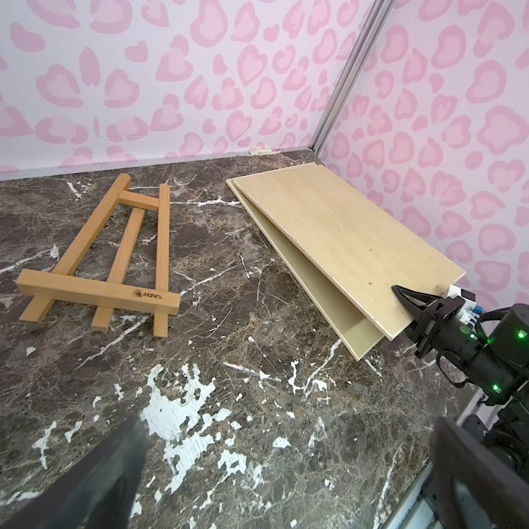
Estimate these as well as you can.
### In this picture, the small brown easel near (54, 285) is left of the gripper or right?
Hmm, left.

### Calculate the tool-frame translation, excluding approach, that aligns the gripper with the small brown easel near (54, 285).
Go 29.3 centimeters to the left and 10.4 centimeters down.

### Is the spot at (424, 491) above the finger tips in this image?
No.

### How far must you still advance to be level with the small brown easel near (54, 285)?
About 26.0 centimeters, forward only.

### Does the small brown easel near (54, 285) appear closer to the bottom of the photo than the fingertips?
No.

